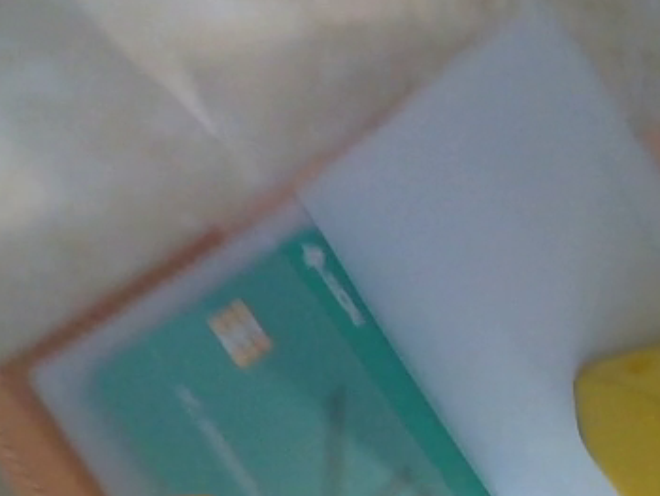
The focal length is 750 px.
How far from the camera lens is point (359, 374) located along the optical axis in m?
0.147

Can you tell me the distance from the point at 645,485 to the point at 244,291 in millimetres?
76

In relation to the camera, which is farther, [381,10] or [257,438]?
[381,10]

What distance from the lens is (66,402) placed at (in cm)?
13.0

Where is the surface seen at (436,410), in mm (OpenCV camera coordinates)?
(22, 33, 152)

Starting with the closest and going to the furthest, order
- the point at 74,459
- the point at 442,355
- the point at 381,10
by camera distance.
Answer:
the point at 74,459
the point at 442,355
the point at 381,10

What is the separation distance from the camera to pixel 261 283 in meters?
0.144

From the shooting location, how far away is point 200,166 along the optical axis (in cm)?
15.3

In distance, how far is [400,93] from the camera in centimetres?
17.7

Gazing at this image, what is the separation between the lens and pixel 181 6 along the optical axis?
0.522ft

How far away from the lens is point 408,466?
0.482 feet

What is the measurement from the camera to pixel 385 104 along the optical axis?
0.175m

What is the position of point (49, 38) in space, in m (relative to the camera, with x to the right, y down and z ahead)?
(-0.056, -0.041, 0.146)

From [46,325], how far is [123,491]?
0.033m

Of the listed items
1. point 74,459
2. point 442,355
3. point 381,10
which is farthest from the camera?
point 381,10

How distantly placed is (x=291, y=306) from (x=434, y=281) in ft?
0.092

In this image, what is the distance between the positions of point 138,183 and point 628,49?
5.73 inches

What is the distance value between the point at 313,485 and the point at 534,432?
0.140ft

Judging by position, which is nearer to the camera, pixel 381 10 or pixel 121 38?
pixel 121 38

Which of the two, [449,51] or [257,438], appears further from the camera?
[449,51]

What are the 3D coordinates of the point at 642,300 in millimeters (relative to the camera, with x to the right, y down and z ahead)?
(50, 9, 121)

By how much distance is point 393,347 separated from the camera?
0.151 m

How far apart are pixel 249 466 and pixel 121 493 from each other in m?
0.023
